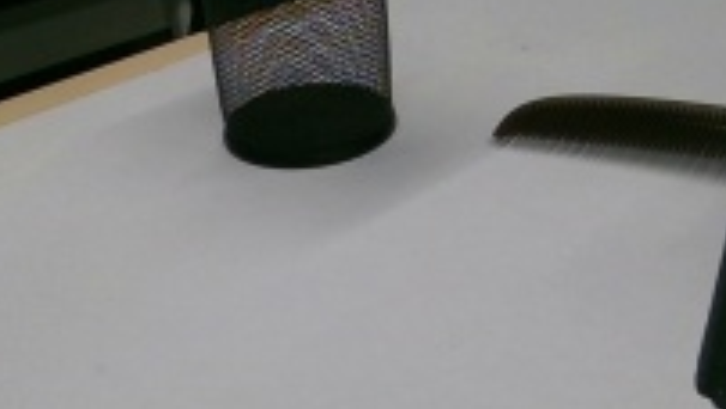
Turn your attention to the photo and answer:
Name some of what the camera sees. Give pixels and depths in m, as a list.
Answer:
- cup [296, 30]: 0.320 m
- comb [648, 134]: 0.337 m

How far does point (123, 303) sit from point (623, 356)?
6.54 inches

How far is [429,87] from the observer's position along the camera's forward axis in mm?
421

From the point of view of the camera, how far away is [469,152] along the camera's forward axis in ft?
1.16

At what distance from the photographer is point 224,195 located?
0.34 m

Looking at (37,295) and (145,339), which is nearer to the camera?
(145,339)

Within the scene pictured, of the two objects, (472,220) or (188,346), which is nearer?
(188,346)

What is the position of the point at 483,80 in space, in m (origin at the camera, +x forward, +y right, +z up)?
(0.426, 0.062, 0.065)

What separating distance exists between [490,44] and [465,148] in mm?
133

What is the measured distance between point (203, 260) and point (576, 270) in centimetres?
13.5

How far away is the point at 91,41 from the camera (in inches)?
67.36

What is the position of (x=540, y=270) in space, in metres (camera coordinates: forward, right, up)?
(0.276, 0.060, -0.023)

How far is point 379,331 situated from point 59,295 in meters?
0.12

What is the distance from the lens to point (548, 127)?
356mm

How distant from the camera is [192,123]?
1.327 feet

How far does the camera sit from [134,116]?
0.42m

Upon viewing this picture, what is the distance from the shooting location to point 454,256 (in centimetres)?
28.6

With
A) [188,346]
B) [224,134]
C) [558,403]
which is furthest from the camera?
[224,134]
